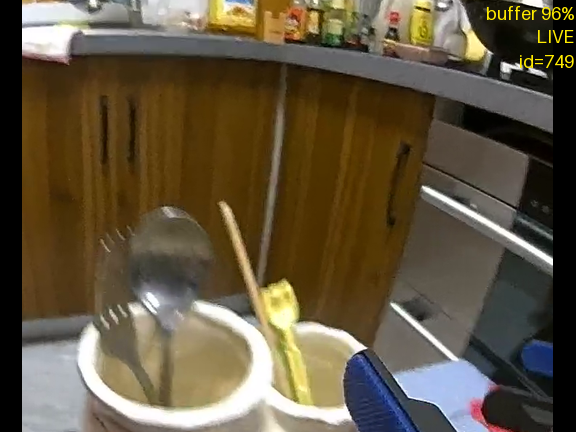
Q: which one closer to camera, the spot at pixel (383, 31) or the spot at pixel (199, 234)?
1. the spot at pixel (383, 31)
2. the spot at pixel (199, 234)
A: 2.
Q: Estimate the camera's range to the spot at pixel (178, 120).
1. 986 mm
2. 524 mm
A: 1.
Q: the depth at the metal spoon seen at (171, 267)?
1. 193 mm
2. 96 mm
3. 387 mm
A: 1.
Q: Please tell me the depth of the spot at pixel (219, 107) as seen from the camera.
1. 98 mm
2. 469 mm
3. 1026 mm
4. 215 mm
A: 3.
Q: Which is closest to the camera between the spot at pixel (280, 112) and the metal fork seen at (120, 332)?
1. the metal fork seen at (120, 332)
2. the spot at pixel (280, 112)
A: 1.
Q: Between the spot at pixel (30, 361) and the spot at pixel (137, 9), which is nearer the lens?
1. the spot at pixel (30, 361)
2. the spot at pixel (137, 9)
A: 1.
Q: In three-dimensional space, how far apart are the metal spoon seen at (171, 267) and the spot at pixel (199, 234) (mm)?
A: 22 mm
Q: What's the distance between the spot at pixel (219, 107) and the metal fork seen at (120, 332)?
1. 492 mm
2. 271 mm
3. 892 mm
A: 3.
